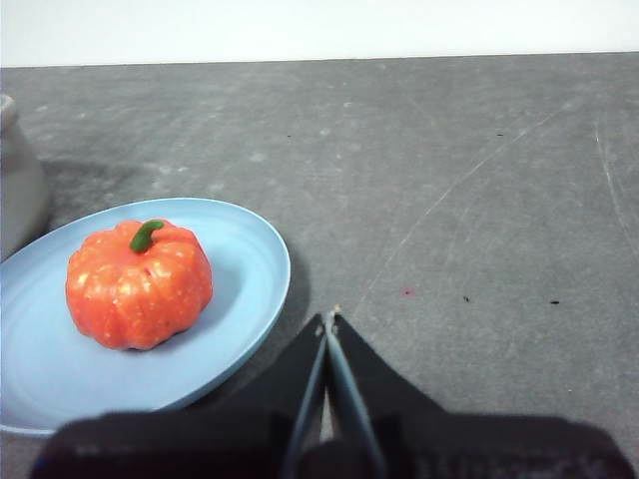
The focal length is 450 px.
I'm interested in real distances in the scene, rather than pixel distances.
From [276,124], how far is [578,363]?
404 millimetres

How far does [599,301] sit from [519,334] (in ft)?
0.198

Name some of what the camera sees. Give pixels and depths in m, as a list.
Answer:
- blue plate (251, 259): 0.324 m
- orange-red pumpkin (138, 284): 0.237 m

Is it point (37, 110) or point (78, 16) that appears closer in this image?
point (37, 110)

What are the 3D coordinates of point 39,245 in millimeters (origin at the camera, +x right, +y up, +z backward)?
(-205, -6, -322)

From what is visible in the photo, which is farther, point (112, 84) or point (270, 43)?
point (270, 43)

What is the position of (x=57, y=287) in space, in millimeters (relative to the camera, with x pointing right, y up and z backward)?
(-188, -35, -315)

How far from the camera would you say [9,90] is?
2.297 feet

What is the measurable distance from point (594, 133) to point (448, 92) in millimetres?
185

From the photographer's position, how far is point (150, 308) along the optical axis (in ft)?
0.788

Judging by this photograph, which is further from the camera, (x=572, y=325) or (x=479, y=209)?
(x=479, y=209)

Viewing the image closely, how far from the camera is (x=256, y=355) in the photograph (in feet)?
0.860

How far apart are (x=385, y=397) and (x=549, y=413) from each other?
181mm

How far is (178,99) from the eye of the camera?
0.616 metres

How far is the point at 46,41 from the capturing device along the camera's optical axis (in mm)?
776

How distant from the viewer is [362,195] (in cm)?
39.5

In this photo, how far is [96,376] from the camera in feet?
0.837

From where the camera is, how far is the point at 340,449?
0.085 meters
